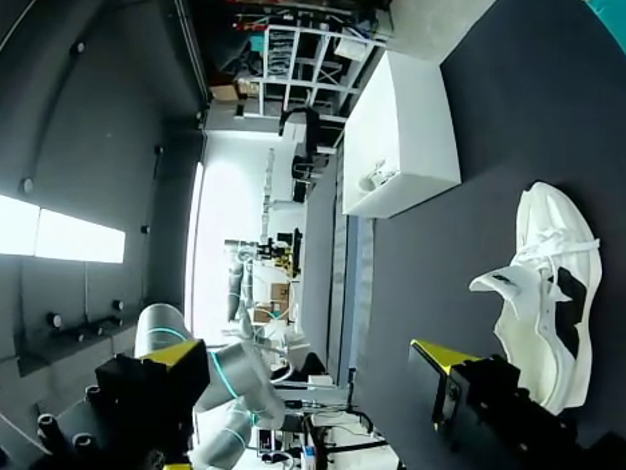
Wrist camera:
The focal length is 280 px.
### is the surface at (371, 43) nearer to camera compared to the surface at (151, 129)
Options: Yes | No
Yes

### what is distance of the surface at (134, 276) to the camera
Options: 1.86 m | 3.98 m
3.98 m

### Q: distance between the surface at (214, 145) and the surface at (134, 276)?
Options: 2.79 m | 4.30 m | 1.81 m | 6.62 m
2.79 m

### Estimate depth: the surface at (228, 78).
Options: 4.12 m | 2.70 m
4.12 m

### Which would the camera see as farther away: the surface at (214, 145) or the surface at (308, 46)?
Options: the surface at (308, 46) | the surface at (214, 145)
the surface at (214, 145)

